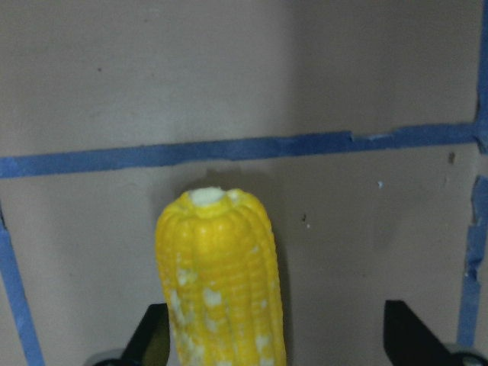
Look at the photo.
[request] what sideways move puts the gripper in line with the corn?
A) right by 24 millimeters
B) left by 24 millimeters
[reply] B) left by 24 millimeters
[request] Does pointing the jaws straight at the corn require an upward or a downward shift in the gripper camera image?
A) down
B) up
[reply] B) up
